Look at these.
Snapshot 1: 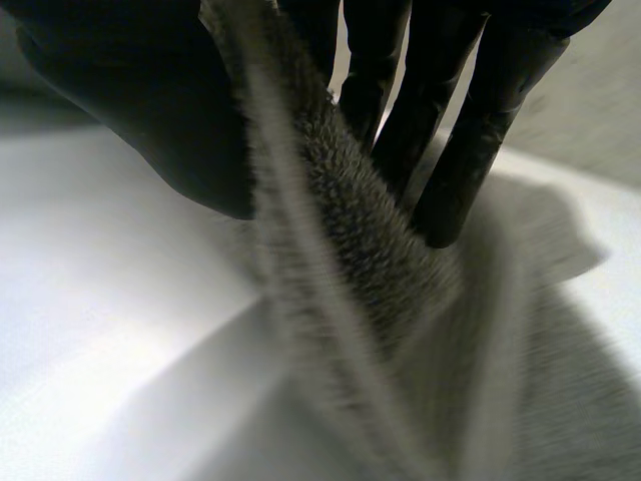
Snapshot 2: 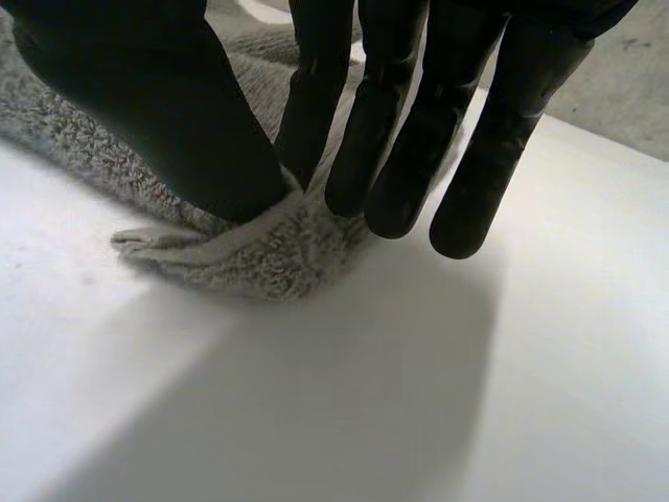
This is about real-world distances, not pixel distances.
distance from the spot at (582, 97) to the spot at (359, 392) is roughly 20.9 inches
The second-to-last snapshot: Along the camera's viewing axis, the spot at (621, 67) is 20.2 inches out.
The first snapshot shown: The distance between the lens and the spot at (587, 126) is 21.8 inches.
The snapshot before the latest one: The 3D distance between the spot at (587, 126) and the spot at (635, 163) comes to 3.2 inches.
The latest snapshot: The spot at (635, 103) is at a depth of 20.2 inches.
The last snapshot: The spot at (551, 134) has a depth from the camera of 19.5 inches.
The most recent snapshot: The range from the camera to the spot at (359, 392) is 8.1 inches.
